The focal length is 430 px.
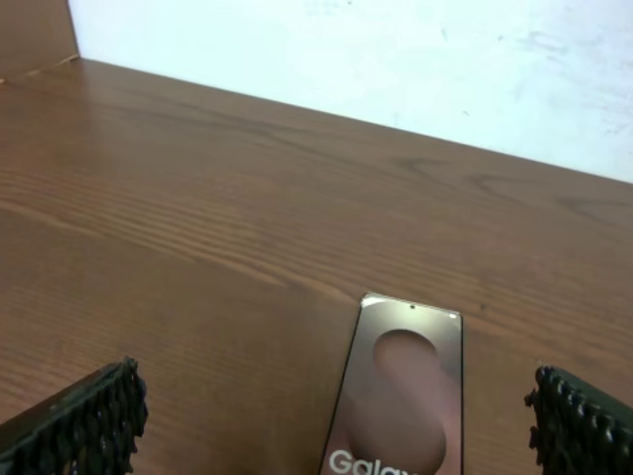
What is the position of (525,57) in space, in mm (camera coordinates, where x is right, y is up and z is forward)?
(259, 223, 510)

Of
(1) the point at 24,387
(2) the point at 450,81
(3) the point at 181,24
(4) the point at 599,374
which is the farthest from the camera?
(3) the point at 181,24

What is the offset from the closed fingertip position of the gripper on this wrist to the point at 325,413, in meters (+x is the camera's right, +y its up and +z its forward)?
(-0.001, -0.072, 0.162)

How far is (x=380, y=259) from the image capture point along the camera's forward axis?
1.233 ft

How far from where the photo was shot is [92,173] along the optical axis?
432 millimetres

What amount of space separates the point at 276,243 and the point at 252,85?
33.5cm

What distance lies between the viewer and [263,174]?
0.466 metres

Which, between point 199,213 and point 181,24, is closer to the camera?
point 199,213

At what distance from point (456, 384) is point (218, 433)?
0.488 feet

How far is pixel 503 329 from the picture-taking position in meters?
0.325

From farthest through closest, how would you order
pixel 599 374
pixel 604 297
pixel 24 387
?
pixel 604 297, pixel 599 374, pixel 24 387

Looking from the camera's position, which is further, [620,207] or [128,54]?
[128,54]

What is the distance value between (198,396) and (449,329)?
17.4cm

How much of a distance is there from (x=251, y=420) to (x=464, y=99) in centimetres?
48.2

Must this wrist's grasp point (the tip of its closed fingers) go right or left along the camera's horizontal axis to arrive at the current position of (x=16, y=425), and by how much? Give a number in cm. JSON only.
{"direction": "left", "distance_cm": 5.3}

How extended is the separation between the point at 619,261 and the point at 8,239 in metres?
0.549

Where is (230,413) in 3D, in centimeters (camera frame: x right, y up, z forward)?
(-5.0, -10.2, 25.2)

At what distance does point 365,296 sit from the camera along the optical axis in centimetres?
33.7

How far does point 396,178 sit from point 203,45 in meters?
0.339

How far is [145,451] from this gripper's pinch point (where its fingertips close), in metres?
0.185

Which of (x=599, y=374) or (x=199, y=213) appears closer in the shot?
(x=599, y=374)

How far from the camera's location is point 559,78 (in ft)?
1.679

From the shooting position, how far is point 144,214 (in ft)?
1.281

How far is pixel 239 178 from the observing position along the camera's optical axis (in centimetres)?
45.4

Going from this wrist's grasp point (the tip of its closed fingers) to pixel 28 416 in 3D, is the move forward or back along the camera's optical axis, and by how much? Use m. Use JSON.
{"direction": "back", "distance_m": 0.021}

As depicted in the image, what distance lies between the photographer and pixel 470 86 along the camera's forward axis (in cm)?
54.5

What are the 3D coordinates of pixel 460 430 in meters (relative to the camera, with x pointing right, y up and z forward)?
(0.086, -0.115, 0.248)
